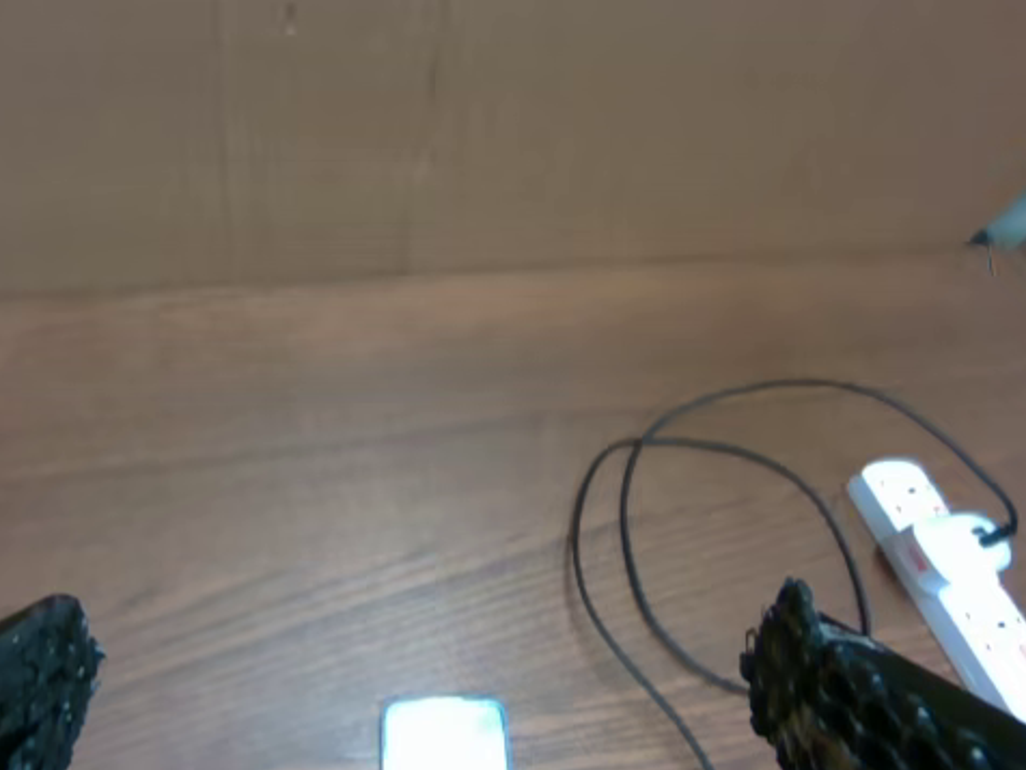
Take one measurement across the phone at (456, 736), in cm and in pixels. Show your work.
True size ≈ 7.7 cm
Opposite edges: (380, 736), (507, 736)
Size in pixels = 507 - 380 = 127 px
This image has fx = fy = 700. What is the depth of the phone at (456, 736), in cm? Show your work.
Depth = focal length * true size / size in pixels = 700 * 7.7 / 127 = 42.4 cm
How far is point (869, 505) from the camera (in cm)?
55.9
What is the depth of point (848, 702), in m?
0.079
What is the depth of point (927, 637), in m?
0.518
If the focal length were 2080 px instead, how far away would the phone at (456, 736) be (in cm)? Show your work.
Depth = focal length * true size / size in pixels = 2080 * 7.7 / 127 = 126.1 cm
